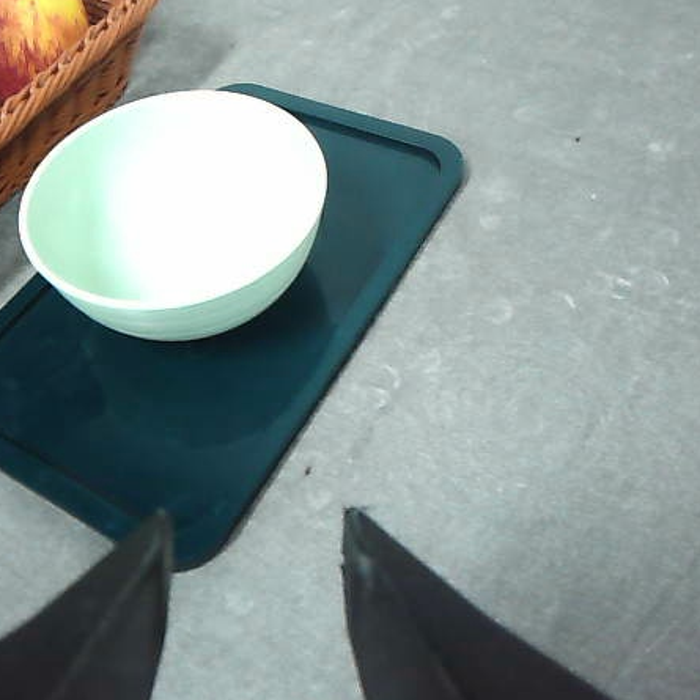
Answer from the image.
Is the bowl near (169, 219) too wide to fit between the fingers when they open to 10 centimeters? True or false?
True.
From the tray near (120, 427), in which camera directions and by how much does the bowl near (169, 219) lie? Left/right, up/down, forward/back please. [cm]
Right: 1.6 centimeters / up: 10.1 centimeters / forward: 4.9 centimeters.
